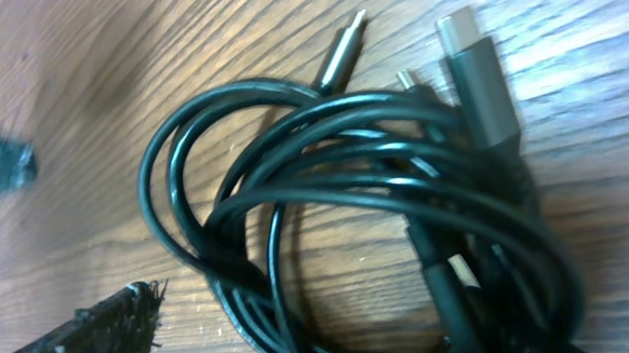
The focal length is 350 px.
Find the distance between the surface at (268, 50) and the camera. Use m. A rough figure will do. approx. 0.15 meters
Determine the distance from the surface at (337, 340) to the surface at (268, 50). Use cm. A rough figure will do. approx. 12 centimeters
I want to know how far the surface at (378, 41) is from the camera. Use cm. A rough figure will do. approx. 12 centimeters
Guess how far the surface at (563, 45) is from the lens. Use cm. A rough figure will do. approx. 10 centimeters
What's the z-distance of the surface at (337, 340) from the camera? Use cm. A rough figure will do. approx. 14 centimeters
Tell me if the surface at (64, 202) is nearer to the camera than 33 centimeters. yes
